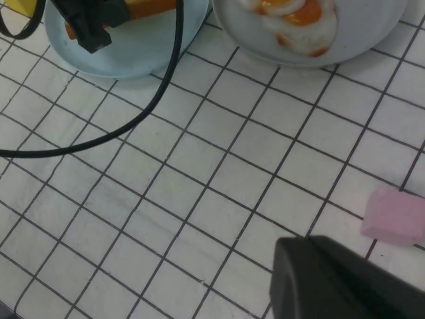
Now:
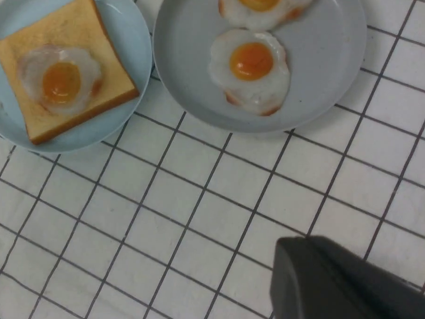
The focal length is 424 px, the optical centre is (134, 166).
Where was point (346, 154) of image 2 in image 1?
[386, 92]
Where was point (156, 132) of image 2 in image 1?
[205, 70]
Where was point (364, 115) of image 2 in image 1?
[403, 59]
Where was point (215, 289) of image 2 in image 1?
[252, 208]
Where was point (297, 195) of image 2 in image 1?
[337, 127]
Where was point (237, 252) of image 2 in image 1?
[275, 175]
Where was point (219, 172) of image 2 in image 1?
[263, 105]
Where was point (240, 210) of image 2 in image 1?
[281, 138]
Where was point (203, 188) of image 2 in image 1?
[246, 118]
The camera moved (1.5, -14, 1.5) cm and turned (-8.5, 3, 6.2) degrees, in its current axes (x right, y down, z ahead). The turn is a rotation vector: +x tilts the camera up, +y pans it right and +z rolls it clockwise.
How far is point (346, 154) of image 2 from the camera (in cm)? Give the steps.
Same point in image 1: (386, 92)
Lens distortion: small
Corrected for the turn = (386, 92) rotated by (8.5, -3, -6.2) degrees = (354, 2)
Shift in y = 2 - 154 = -152 px
Pixels from centre = 2 - 166 = -164 px
Depth = (focal length * move down - pixels from centre * move ahead) / shift = (424 * (-14) - (-164) * 1.5) / (-152) = (-5936 - (-246)) / (-152) = -5690 / (-152) = 37.4 cm
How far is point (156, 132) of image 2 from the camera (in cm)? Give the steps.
Same point in image 1: (205, 70)
Lens distortion: small
Corrected for the turn = (205, 70) rotated by (8.5, -3, -6.2) degrees = (170, -4)
Shift in y = -4 - 132 = -136 px
Pixels from centre = -4 - 166 = -170 px
Depth = (focal length * move down - pixels from centre * move ahead) / shift = (424 * (-14) - (-170) * 1.5) / (-136) = (-5936 - (-255)) / (-136) = -5681 / (-136) = 41.8 cm
